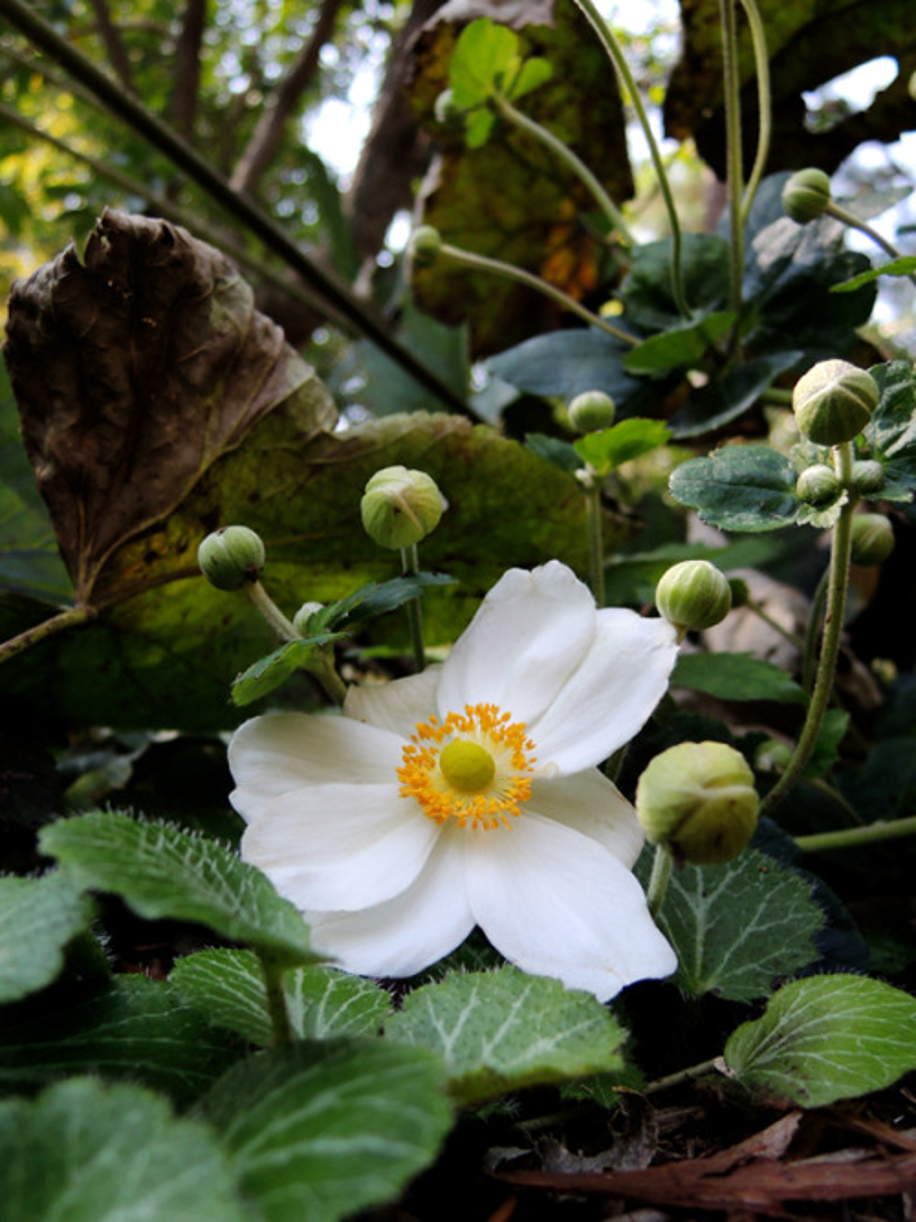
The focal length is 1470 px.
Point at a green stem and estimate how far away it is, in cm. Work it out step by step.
Location: (827, 640)
Opposite edges: (768, 812), (849, 442)
Apparent size = √((849 − 768)² + (812 − 442)²) = 379 px
True size ≈ 5.7 cm
Distance = focal length × true size / apparent size = 1470 × 5.7 / 379 = 22.1 cm
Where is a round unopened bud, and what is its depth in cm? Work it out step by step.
Location: (698, 801)
Opposite edges: (656, 755), (741, 851)
Apparent size = √((741 − 656)² + (851 − 755)²) = 128 px
True size ≈ 1.6 cm
Distance = focal length × true size / apparent size = 1470 × 1.6 / 128 = 18.4 cm
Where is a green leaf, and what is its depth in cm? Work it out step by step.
Location: (180, 882)
Opposite edges: (48, 827), (316, 955)
Apparent size = √((316 − 48)² + (955 − 827)²) = 297 px
True size ≈ 3.6 cm
Distance = focal length × true size / apparent size = 1470 × 3.6 / 297 = 17.8 cm
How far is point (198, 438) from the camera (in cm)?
27.5
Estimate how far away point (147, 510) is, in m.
0.278
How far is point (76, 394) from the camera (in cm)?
27.2
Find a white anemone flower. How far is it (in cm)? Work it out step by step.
Location: (471, 796)
Opposite edges: (288, 898), (673, 664)
Apparent size = √((673 − 288)² + (898 − 664)²) = 451 px
True size ≈ 6.9 cm
Distance = focal length × true size / apparent size = 1470 × 6.9 / 451 = 22.5 cm
